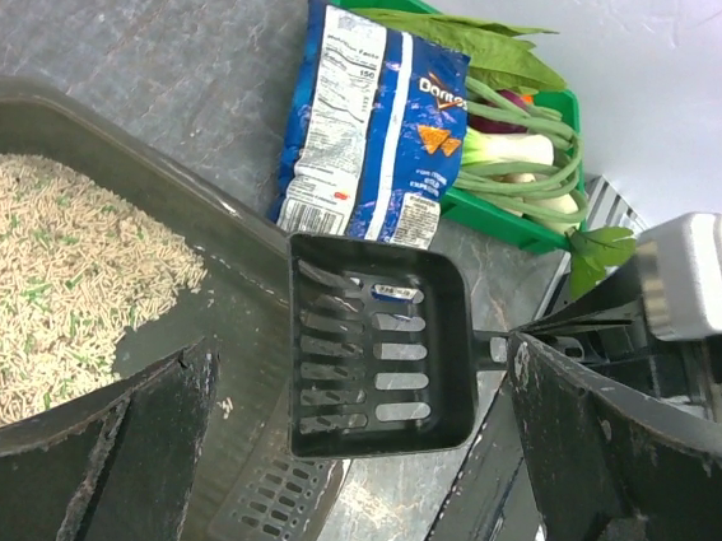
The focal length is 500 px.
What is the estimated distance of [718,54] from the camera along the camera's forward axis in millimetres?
587

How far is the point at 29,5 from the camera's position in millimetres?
432

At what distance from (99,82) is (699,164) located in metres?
0.746

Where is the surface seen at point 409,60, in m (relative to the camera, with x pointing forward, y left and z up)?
(0.496, -0.048, 0.208)

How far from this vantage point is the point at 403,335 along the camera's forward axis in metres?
0.266

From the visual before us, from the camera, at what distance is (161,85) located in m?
0.467

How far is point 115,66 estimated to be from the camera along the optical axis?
452 millimetres

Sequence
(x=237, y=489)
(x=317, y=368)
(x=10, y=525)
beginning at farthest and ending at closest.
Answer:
(x=237, y=489) > (x=317, y=368) > (x=10, y=525)

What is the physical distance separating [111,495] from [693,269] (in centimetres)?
17.3

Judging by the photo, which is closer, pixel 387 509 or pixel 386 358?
pixel 386 358

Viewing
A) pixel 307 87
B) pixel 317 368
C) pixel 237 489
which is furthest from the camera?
pixel 307 87

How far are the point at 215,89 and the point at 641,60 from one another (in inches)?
20.69

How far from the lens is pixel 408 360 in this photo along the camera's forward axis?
0.266 m

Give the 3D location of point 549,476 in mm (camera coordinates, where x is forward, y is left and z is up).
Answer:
(112, -43, -47)

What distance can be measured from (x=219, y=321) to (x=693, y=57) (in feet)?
2.073

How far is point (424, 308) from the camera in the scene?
28.1 centimetres

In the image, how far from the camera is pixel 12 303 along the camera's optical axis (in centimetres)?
35.5

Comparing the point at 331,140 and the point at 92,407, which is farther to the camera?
the point at 331,140

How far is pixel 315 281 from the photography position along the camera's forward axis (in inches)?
9.13

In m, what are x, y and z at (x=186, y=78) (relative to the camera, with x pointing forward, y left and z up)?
(0.482, 0.167, 0.184)

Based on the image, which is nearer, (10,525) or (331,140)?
(10,525)

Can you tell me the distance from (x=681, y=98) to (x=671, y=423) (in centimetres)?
71.4

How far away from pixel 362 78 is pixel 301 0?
184 mm
